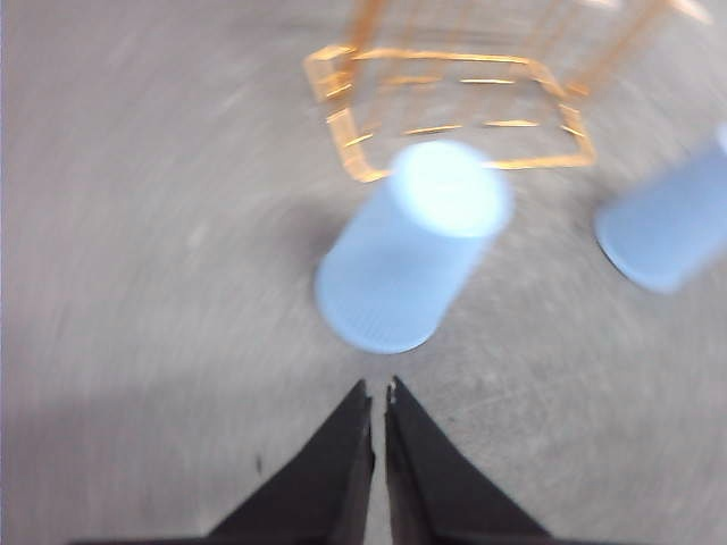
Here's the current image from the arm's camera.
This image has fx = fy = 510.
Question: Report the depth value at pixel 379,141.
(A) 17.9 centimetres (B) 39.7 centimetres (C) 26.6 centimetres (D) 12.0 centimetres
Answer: B

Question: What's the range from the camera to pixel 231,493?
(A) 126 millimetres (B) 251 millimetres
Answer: B

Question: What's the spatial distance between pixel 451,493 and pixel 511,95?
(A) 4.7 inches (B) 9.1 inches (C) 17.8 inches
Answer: C

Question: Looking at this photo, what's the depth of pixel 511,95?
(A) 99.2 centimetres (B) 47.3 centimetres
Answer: B

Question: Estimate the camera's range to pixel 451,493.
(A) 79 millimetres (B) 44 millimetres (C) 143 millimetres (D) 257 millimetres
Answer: A

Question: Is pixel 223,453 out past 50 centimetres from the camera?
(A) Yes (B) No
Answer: B

